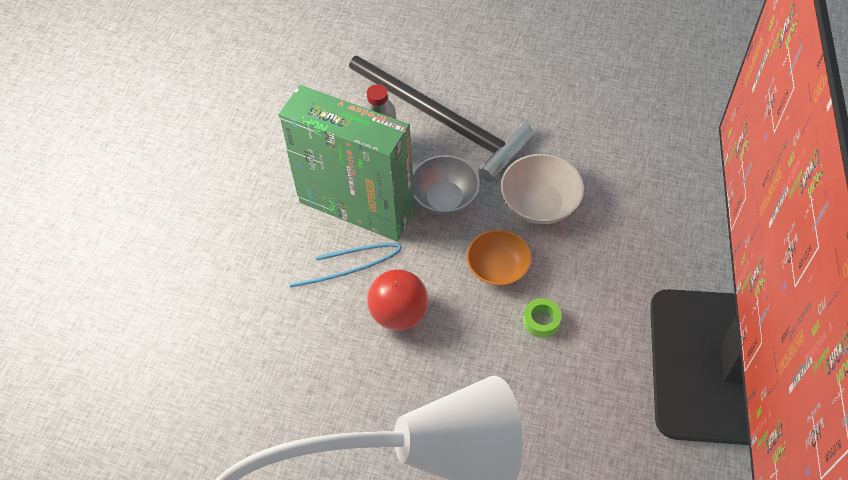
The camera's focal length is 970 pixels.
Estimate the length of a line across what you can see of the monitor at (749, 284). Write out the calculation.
Actual size ≈ 48.9 cm
Opposite edges: (749, 45), (749, 444)
Size in the image = 444 − 45 = 399 px
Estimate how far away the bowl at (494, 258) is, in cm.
138.6
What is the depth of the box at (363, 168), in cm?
136.6
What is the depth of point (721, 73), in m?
1.577
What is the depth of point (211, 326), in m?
1.349
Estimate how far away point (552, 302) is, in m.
1.334
